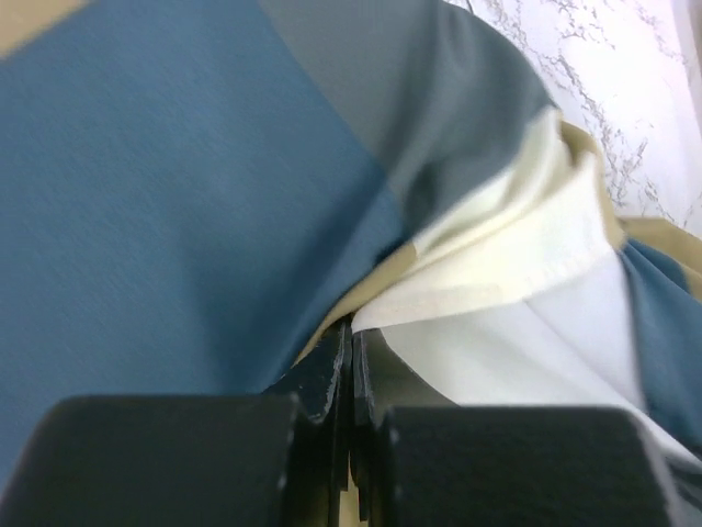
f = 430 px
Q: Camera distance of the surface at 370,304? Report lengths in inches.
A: 5.5 inches.
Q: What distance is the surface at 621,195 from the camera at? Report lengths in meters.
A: Close to 0.381 meters.
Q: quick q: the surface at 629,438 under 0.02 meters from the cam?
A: no
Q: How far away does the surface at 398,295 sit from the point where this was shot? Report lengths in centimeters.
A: Maybe 14.3 centimeters.
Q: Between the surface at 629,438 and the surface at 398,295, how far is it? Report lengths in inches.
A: Around 4.3 inches.
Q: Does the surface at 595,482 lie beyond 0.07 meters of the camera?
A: no
